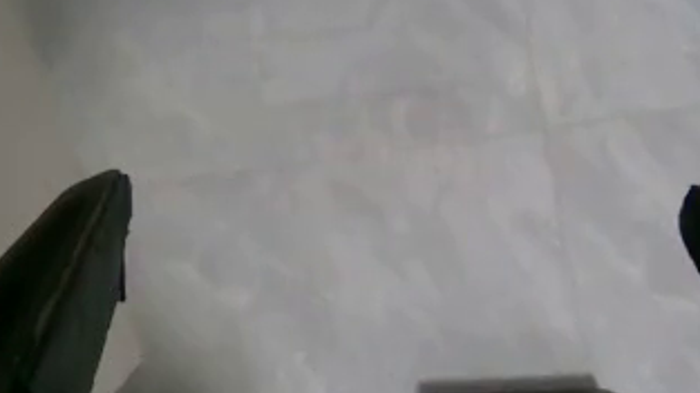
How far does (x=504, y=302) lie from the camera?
2.453ft

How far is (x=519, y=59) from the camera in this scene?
76.2 cm

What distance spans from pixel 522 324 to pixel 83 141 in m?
0.468

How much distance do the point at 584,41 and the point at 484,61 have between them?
113 millimetres

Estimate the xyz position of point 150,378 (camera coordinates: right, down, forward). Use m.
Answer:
(-0.189, 0.174, 0.700)

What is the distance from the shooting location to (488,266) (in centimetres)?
74.6

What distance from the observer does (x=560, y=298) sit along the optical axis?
0.757 m

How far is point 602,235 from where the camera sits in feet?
2.516

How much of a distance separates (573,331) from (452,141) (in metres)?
0.233

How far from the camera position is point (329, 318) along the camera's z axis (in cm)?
72.0

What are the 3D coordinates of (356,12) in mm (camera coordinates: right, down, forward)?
(7, -184, 743)

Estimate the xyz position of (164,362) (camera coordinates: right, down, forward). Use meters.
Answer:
(-0.176, 0.159, 0.699)

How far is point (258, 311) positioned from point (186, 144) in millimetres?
174

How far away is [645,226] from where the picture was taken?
2.540 ft

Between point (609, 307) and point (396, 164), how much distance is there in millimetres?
269

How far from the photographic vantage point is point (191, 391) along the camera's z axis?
2.298 ft

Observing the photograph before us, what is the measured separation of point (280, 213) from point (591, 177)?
0.325 metres

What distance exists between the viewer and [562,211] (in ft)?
2.497
